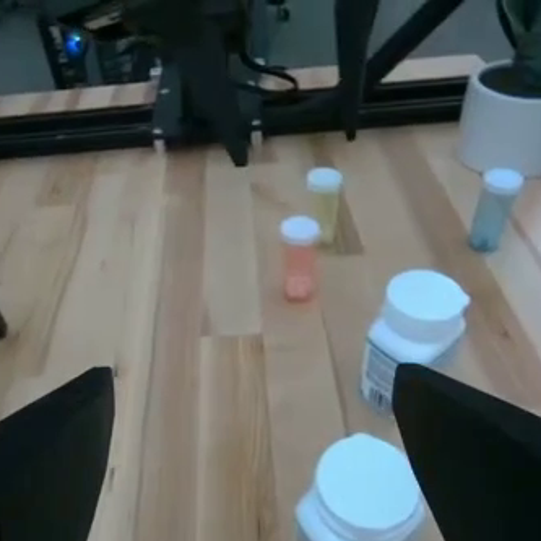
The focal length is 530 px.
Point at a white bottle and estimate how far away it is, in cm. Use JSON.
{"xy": [418, 327], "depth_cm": 26.8}
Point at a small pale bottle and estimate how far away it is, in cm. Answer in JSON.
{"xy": [299, 228], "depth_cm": 36.3}
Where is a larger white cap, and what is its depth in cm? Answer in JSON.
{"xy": [367, 488], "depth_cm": 20.3}
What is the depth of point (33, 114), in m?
0.649
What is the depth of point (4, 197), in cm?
55.1
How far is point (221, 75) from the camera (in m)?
0.227
